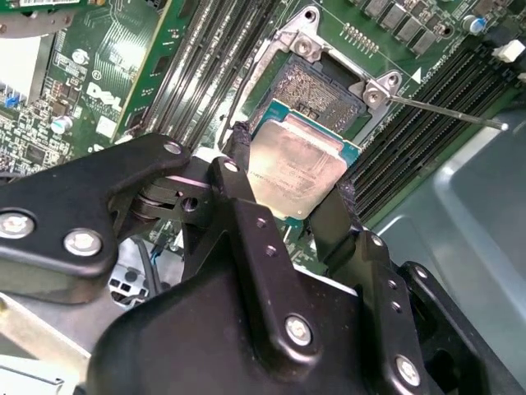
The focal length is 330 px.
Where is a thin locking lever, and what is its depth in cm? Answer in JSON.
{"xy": [448, 111], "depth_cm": 13.5}
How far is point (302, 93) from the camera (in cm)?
17.8
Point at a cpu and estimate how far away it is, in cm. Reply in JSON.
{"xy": [300, 169], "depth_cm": 14.4}
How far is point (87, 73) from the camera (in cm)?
18.1
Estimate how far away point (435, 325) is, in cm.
9.9
